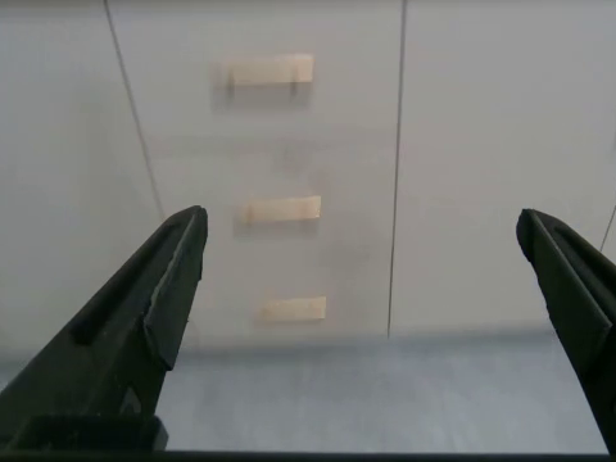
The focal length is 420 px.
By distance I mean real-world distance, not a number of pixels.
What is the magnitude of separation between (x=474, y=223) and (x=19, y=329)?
95.4 cm

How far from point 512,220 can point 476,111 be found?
0.751ft

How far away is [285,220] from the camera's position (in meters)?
0.75

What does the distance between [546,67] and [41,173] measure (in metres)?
0.82

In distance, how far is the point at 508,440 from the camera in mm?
794

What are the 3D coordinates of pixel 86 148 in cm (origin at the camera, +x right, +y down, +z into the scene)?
(-35.0, -13.1, 68.2)

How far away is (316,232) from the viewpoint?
2.522 feet

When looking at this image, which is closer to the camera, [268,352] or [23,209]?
[23,209]

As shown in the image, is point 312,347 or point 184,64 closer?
point 184,64

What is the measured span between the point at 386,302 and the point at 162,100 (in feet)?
1.85

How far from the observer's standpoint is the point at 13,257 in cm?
80.5

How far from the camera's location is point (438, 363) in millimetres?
940

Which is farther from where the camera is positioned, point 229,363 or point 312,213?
point 229,363

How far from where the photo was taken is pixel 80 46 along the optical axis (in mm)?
600

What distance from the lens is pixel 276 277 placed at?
2.707 feet

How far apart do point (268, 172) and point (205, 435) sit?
1.754 feet

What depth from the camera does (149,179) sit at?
710 millimetres

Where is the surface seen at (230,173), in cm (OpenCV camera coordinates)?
(-12.8, -9.5, 70.4)

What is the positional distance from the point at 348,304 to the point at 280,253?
19.1 centimetres

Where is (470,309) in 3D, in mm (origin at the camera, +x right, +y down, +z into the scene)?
(353, 172, 889)

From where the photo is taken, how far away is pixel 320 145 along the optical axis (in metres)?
0.68
